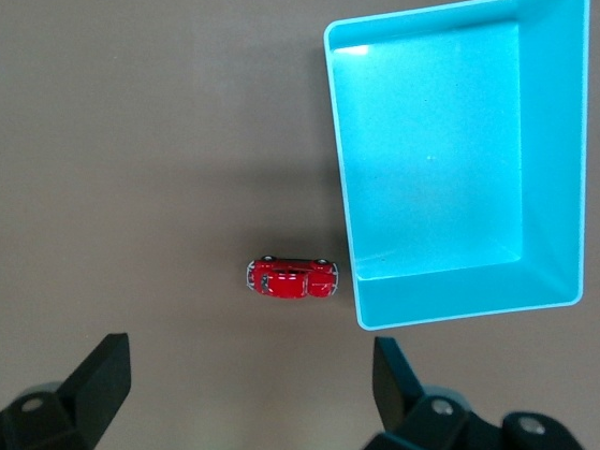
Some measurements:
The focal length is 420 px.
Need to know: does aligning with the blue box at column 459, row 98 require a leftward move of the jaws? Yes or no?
no
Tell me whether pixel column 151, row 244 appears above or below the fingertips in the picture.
Pixel column 151, row 244 appears above the fingertips in the picture.
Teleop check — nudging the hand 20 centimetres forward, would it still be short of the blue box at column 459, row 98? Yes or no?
yes
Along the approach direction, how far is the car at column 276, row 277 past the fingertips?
Around 13 inches forward.
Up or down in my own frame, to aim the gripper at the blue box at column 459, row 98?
Shift up.
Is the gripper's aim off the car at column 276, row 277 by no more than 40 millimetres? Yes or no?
no
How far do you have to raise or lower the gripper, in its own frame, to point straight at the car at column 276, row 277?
Move 3 inches down.
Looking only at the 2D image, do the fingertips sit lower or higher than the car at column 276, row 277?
The fingertips are lower in the 2D image.
